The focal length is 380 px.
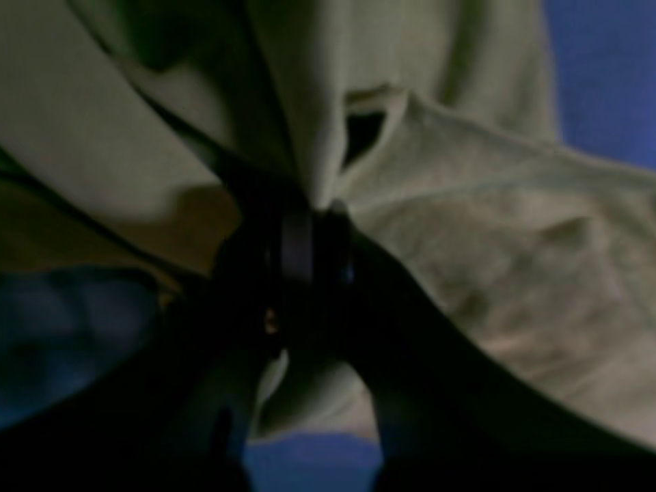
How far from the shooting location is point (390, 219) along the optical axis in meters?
0.11

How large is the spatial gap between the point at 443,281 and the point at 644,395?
0.09 m

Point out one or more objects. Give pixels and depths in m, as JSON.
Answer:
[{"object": "table", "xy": [649, 68], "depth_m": 0.121}, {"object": "fabric", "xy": [559, 273], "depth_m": 0.126}]

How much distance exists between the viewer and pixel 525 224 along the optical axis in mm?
120

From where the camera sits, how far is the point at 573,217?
0.416ft

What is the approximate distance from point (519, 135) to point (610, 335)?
79mm

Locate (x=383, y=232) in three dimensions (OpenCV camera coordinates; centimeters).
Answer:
(1.7, -0.4, 11.4)

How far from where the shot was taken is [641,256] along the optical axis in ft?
0.43

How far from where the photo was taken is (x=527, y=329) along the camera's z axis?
0.13 metres

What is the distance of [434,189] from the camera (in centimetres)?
11.0

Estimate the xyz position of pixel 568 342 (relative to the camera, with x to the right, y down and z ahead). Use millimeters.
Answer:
(83, 33, 132)

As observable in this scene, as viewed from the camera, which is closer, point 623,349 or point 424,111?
point 424,111

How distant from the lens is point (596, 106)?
12.2cm

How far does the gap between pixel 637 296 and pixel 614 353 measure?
0.070 ft

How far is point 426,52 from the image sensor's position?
10.5cm

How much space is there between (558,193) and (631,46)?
0.165ft
